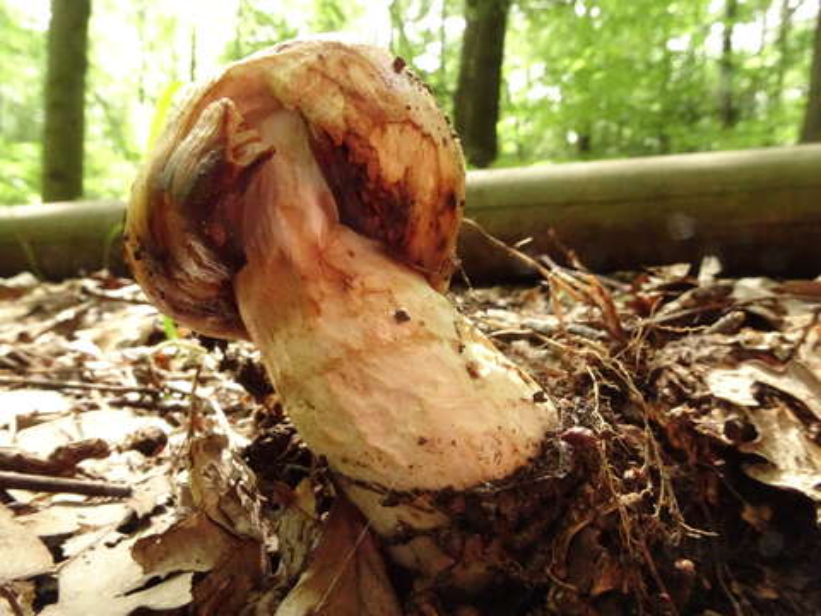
distance from the surface at (784,411) to the white mushroom stem located at (372,353) (mm)? -> 107 millimetres
Looking at this photo, what's the depth of the mushroom (mm)? -> 204 millimetres
What is the depth value of the white mushroom stem located at (372,353) (mm)? -> 198 millimetres
Compute the depth of the surface at (320,296) in camera coordinates. Give it in mm. -> 203 millimetres
